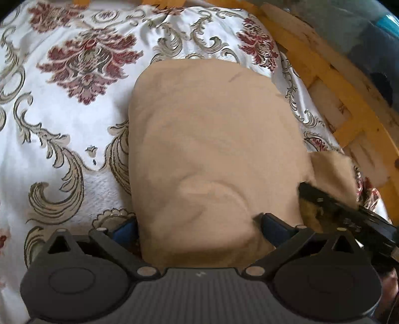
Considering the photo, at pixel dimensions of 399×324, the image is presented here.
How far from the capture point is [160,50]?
0.28 metres

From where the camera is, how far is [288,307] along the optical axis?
3.9cm

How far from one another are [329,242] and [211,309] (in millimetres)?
67

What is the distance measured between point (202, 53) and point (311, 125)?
28.8 centimetres

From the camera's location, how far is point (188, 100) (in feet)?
0.52

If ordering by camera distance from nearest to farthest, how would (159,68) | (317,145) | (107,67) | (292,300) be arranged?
(292,300) < (159,68) < (107,67) < (317,145)

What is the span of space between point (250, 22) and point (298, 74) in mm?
198

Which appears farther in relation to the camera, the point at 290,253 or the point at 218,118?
the point at 218,118

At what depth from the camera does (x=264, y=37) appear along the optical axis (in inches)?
14.92

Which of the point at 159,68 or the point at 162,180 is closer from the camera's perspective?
the point at 162,180

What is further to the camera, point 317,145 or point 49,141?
point 317,145

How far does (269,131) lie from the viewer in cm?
18.6

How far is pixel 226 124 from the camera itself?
0.16m

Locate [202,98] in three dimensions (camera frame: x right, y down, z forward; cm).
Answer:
(0.1, -7.0, 16.5)

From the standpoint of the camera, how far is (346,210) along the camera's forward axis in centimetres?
12.8

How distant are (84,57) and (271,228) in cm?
32.7

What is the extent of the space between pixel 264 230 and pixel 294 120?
170 mm

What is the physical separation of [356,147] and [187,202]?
46.8 centimetres

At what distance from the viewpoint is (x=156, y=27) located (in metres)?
0.28

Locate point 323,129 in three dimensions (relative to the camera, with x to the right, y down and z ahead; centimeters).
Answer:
(28.4, -10.0, 35.3)

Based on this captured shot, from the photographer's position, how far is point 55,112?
15.5 centimetres

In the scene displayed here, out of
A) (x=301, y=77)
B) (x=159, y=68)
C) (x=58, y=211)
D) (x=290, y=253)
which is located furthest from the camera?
(x=301, y=77)

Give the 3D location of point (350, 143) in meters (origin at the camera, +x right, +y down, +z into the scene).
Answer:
(0.383, -0.075, 0.356)
